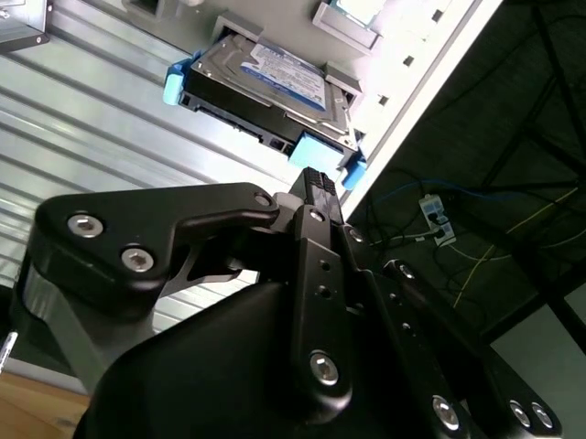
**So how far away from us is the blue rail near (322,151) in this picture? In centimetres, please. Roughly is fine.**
About 20 cm.

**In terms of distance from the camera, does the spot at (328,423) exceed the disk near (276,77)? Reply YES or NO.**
NO

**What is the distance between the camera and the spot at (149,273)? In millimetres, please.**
I'd estimate 70 mm.

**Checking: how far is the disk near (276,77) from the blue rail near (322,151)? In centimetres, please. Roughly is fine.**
They're about 7 cm apart.

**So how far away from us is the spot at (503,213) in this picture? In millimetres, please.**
Maybe 1352 mm.

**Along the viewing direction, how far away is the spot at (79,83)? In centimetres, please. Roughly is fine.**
Looks like 35 cm.

